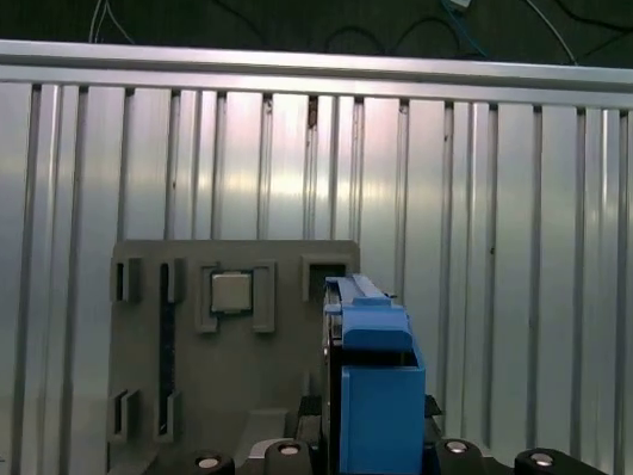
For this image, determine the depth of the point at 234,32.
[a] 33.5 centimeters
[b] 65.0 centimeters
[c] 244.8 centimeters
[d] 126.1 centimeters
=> [d] 126.1 centimeters
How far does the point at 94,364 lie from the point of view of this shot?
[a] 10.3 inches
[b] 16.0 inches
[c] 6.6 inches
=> [b] 16.0 inches
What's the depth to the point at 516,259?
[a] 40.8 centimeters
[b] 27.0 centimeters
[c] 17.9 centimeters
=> [a] 40.8 centimeters
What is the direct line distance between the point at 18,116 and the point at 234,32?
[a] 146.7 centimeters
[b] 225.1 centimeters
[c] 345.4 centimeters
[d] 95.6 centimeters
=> [d] 95.6 centimeters
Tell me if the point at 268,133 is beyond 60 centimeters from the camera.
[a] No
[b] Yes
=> [a] No
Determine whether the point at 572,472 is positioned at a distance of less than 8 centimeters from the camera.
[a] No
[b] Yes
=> [a] No
